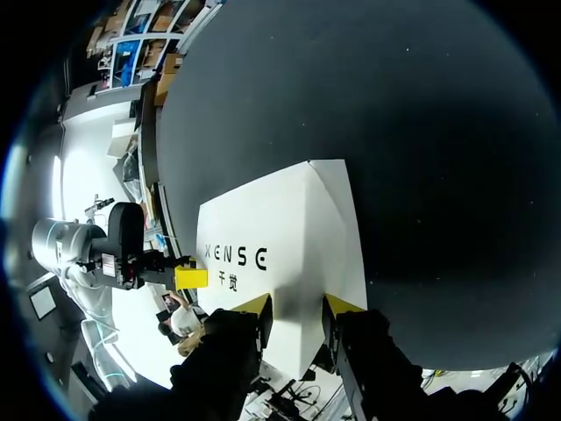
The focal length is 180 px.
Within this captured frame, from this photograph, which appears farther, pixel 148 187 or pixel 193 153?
pixel 148 187

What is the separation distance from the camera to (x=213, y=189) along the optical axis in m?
0.293

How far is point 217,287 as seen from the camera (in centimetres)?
20.2

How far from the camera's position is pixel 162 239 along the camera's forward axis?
1152mm

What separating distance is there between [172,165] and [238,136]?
1.353 feet

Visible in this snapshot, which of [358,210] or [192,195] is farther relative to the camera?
[192,195]

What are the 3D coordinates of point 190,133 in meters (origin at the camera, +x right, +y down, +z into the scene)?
(-0.226, -0.199, 0.324)

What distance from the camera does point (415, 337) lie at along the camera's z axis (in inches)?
4.92

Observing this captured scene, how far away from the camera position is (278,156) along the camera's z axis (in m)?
0.179

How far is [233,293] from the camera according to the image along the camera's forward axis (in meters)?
0.170

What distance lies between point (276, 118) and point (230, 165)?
0.106 metres

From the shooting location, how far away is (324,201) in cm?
11.8

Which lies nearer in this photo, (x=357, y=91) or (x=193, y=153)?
(x=357, y=91)

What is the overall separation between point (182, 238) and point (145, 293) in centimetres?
288.2

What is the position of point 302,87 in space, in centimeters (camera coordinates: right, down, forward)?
(0.8, -12.7, 13.7)

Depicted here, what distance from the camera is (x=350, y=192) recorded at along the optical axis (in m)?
0.137

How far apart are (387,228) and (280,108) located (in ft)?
0.497

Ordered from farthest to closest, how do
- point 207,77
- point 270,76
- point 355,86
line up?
point 207,77
point 270,76
point 355,86

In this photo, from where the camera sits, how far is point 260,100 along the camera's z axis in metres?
0.173

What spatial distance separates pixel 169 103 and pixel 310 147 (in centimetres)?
64.6

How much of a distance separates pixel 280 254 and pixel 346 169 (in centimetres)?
8.2

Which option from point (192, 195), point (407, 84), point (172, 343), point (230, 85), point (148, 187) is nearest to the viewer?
point (407, 84)

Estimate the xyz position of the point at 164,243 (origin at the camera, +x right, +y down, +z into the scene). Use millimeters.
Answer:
(-987, 145, 1154)
